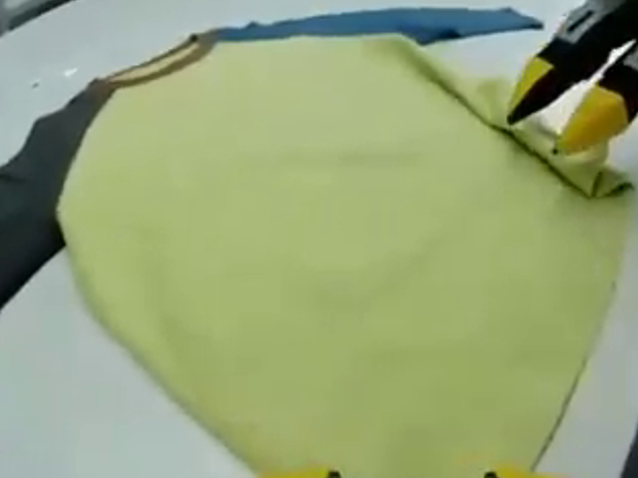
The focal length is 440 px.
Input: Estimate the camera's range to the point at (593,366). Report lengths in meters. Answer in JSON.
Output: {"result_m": 0.150}
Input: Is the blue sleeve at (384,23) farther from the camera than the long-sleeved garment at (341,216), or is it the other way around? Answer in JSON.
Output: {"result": "blue sleeve"}
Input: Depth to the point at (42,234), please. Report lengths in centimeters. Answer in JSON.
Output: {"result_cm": 21.4}
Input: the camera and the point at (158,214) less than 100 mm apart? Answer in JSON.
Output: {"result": false}
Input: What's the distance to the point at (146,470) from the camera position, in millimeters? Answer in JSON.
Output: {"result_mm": 132}
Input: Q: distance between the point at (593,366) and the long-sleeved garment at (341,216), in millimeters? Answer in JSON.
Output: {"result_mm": 139}
